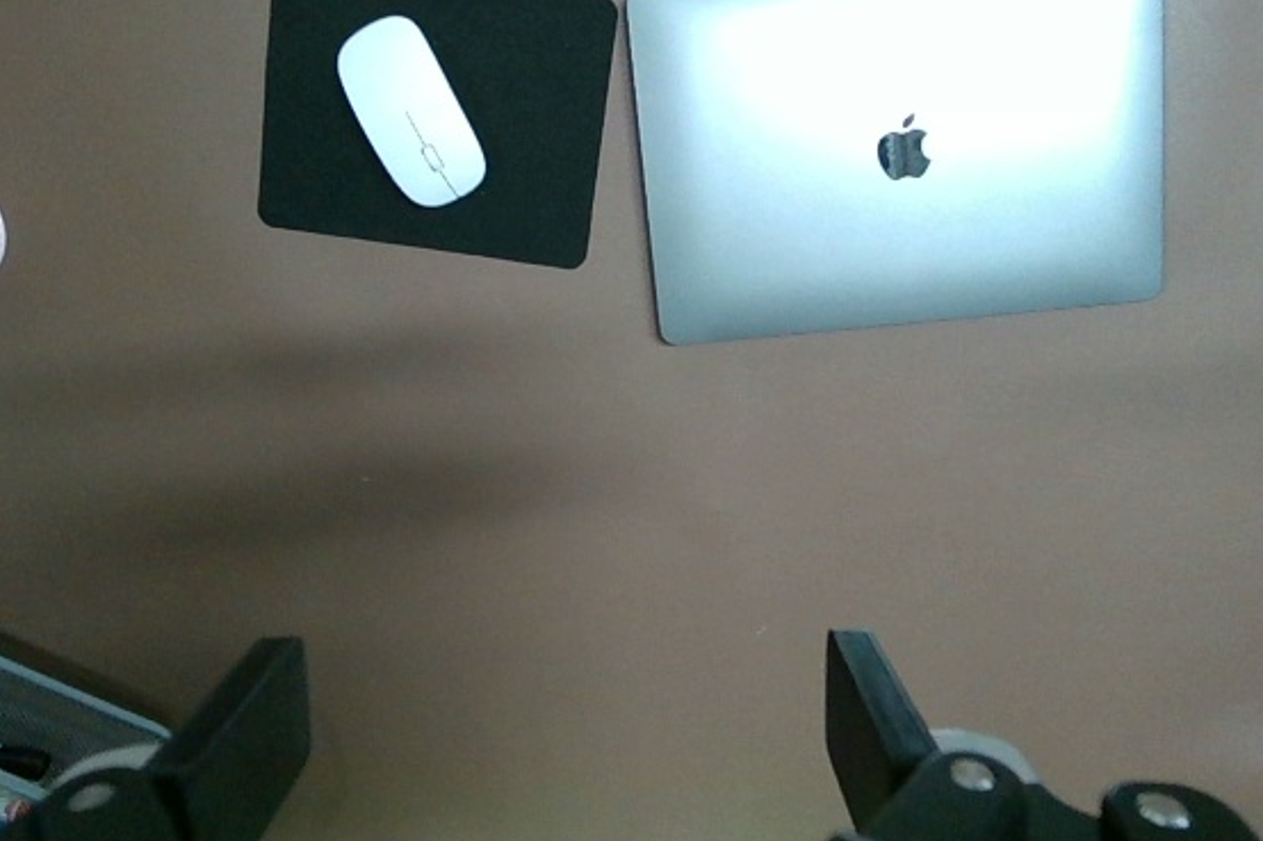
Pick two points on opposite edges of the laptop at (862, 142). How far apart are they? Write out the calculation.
Real size ≈ 30.4 cm
Endpoints: (644, 164), (1161, 114)
Apparent size = √((1161 - 644)² + (164 - 114)²) = 519 px
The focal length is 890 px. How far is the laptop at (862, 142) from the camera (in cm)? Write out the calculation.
Depth = focal length · real size / apparent size = 890 · 30.4 / 519 = 52.1 cm
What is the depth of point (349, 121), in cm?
53.1
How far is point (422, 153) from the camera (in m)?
0.513
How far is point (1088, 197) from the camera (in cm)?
52.1
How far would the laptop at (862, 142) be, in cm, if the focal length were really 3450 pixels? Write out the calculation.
Depth = focal length · real size / apparent size = 3450 · 30.4 / 519 = 202.1 cm
